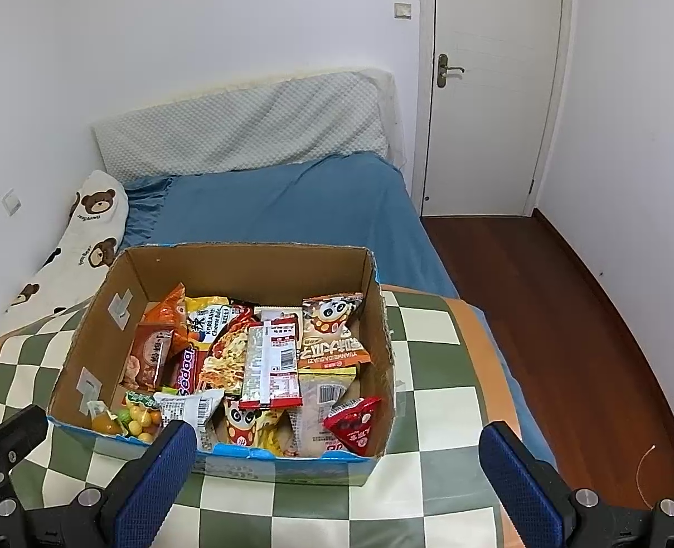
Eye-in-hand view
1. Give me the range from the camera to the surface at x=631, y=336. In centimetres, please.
124.2 centimetres
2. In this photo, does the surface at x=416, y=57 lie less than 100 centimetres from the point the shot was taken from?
No
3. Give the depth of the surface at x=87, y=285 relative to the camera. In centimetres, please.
101.8 centimetres
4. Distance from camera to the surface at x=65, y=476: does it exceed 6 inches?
Yes
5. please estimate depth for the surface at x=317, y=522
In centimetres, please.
27.7 centimetres
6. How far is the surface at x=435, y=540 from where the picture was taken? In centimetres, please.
25.8 centimetres
